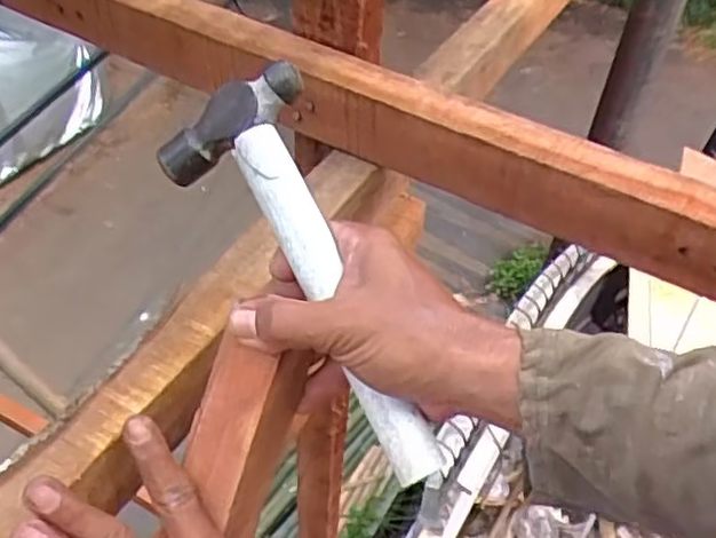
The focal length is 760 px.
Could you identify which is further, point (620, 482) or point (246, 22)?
point (246, 22)

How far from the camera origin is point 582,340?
34.9cm

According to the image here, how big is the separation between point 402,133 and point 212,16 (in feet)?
0.591

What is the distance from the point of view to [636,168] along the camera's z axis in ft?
1.554

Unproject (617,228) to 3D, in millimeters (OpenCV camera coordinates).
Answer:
(162, -25, 479)

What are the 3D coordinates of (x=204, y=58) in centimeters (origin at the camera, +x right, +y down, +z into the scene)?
(-11.8, -16.1, 58.7)

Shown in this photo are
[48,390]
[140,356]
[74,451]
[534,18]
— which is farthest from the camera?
[48,390]

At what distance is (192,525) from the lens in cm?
38.1

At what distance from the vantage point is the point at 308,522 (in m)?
1.253

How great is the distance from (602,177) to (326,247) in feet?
0.626

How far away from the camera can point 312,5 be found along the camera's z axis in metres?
0.545

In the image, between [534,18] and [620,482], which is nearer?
[620,482]

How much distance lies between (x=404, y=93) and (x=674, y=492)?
0.310 meters

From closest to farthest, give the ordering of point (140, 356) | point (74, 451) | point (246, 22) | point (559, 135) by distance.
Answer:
point (74, 451) < point (140, 356) < point (559, 135) < point (246, 22)

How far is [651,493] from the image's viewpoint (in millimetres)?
345

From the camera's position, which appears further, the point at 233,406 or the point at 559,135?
the point at 559,135

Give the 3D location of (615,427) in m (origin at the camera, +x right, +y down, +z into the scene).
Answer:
(0.113, 0.069, 0.334)

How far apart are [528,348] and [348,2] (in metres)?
0.298

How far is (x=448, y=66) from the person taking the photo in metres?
0.705

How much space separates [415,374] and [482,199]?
217 millimetres

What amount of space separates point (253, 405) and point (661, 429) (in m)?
0.190

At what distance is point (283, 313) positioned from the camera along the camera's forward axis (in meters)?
0.355

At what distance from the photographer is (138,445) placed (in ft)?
1.234
